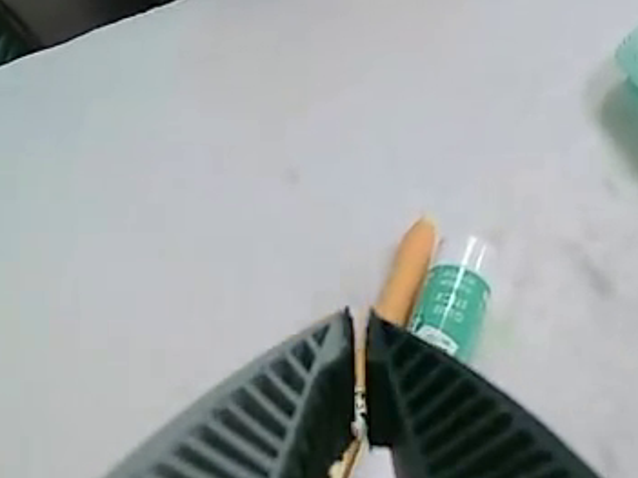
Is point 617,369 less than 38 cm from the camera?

Yes

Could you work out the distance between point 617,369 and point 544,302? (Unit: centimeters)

About 2.6 cm

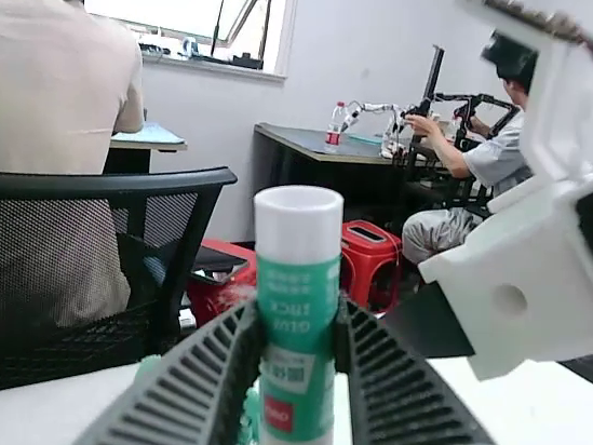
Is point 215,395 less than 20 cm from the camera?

Yes

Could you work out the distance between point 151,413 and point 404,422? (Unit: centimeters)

About 4.6 cm

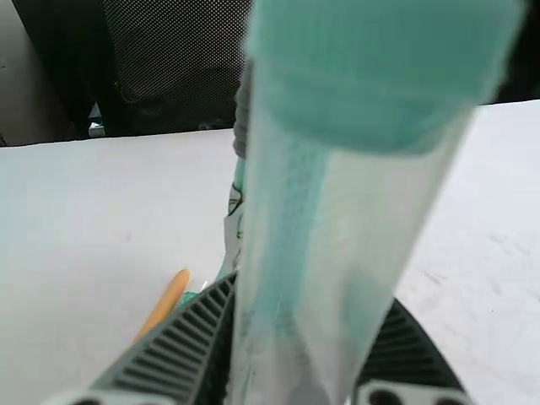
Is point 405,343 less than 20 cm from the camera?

Yes

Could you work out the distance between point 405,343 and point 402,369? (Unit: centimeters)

About 0.8 cm

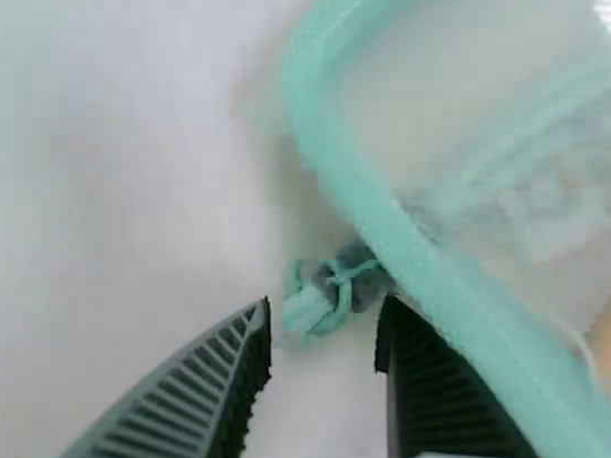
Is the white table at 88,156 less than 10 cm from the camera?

No

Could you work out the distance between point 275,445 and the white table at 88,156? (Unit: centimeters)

About 10.7 cm

